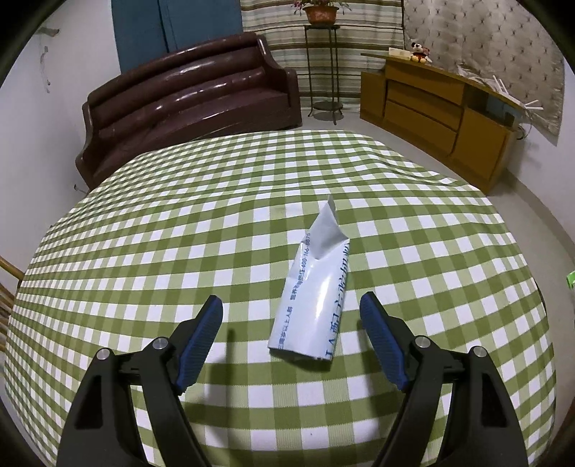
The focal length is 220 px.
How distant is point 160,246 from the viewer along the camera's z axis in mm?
193

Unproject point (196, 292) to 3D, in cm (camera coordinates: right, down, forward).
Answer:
(-7.3, 4.0, 15.7)

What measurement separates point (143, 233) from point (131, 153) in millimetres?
1466

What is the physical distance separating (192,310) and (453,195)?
0.28 meters

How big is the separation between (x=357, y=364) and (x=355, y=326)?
2.5cm

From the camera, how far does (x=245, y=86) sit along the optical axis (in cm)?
161.7

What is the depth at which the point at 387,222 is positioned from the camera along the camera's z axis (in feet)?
0.57

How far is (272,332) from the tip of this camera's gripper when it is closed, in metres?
0.02

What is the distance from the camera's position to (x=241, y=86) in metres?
1.61

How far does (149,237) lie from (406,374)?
9.67 inches

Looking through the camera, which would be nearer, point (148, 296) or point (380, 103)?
point (148, 296)

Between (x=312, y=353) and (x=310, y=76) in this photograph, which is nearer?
(x=312, y=353)

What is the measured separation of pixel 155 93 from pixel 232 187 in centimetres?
200.1

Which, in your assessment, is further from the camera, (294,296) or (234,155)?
(234,155)

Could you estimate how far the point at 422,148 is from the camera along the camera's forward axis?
1.36 meters

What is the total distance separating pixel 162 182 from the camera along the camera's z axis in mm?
299

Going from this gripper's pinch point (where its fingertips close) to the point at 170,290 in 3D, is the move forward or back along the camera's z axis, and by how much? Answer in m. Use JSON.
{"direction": "forward", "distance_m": 0.029}

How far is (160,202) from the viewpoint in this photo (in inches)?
9.65

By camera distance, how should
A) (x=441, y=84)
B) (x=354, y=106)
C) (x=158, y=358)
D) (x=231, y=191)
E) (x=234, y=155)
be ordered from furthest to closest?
(x=354, y=106), (x=441, y=84), (x=234, y=155), (x=231, y=191), (x=158, y=358)

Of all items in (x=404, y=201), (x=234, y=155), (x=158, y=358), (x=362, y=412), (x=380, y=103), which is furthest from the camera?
(x=380, y=103)

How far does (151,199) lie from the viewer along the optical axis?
258 millimetres

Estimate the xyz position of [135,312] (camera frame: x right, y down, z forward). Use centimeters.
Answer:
(-13.3, 6.1, 14.7)

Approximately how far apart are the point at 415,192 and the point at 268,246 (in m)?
0.16

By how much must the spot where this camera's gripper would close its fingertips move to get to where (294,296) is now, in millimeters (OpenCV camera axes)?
(3, -2, -3)

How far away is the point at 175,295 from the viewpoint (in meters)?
0.16

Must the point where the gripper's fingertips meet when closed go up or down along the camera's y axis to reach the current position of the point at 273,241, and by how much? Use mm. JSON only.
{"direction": "up", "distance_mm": 35}

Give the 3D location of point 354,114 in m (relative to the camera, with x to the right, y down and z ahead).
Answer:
(0.634, -1.270, 1.891)
